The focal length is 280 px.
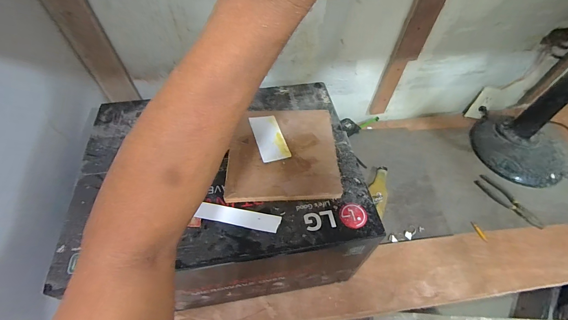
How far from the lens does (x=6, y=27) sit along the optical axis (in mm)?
422

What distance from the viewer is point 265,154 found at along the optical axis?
54.4 centimetres

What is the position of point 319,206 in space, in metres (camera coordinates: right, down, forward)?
(0.064, 0.084, 0.501)

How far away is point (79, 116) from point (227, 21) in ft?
2.112

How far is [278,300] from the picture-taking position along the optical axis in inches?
27.02

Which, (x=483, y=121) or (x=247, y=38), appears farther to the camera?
(x=483, y=121)

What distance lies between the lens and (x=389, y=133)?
40.59 inches

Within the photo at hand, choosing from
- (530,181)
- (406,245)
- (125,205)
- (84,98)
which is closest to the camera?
(125,205)

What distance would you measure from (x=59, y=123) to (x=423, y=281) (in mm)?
909

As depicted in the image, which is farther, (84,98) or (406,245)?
(406,245)

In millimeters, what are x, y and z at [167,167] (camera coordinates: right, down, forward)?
(-93, 6, 220)

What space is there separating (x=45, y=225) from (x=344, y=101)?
0.885 metres

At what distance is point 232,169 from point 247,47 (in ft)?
1.164

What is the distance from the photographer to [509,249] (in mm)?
797

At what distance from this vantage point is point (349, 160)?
0.567 meters

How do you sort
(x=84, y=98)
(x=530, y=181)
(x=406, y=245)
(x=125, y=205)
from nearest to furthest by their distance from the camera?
1. (x=125, y=205)
2. (x=84, y=98)
3. (x=406, y=245)
4. (x=530, y=181)

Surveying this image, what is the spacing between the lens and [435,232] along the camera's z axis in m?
0.818

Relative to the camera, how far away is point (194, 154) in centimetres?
22.2

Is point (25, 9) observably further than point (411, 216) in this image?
No

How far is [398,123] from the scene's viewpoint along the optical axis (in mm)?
1049

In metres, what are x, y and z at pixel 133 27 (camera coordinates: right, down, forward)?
(-0.358, -0.315, 0.662)

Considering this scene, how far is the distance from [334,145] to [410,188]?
1.545ft

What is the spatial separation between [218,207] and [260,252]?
0.376 ft
